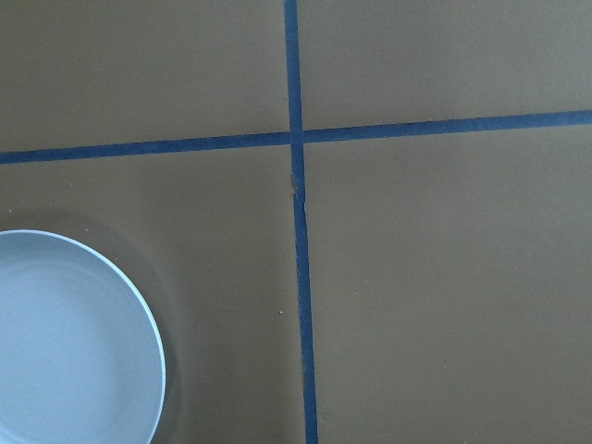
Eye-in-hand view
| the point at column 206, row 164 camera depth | 13.9 inches. |
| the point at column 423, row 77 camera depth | 13.2 inches. |
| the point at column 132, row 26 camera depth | 13.9 inches. |
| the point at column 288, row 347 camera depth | 14.0 inches. |
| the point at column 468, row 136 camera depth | 13.1 inches. |
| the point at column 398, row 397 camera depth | 13.7 inches. |
